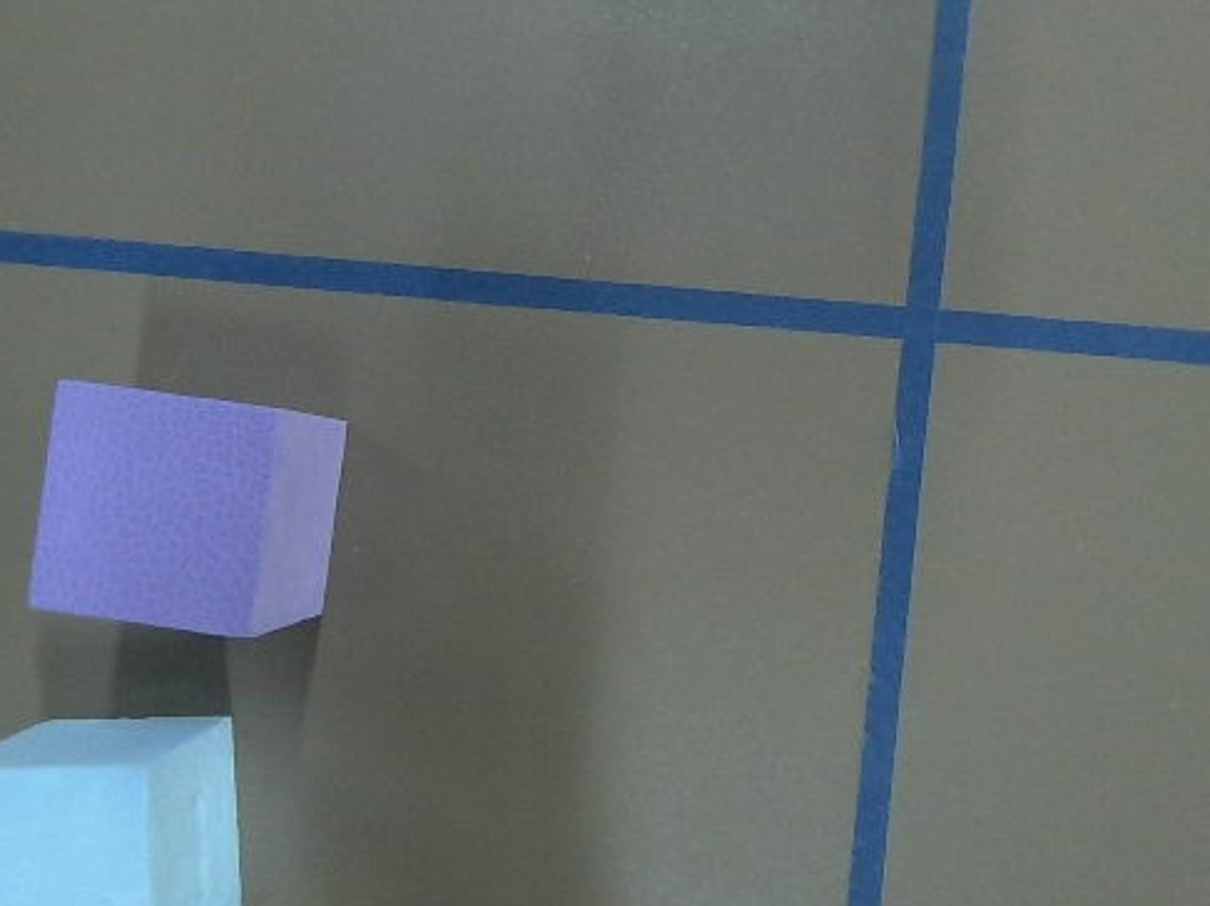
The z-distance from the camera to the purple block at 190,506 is 11.7 inches.
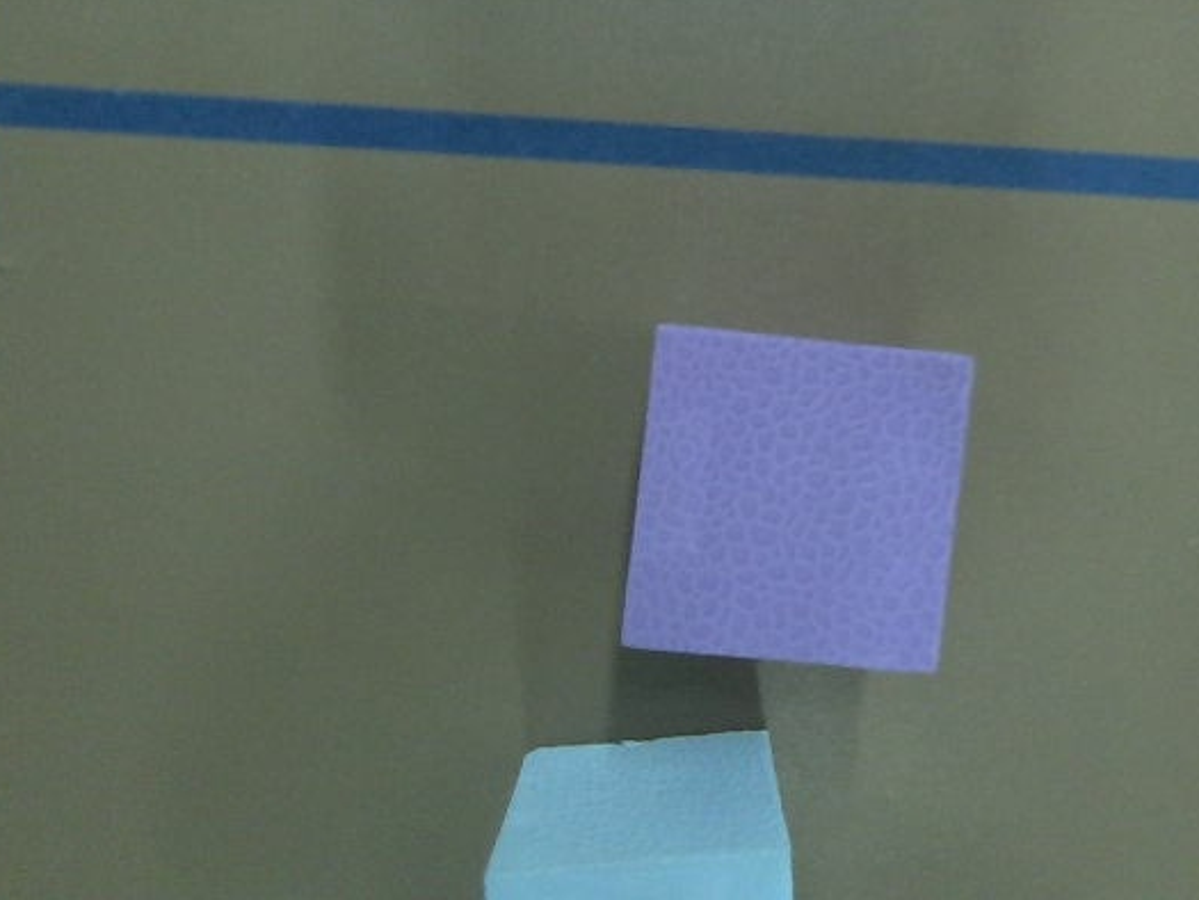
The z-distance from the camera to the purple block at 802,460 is 7.8 inches.
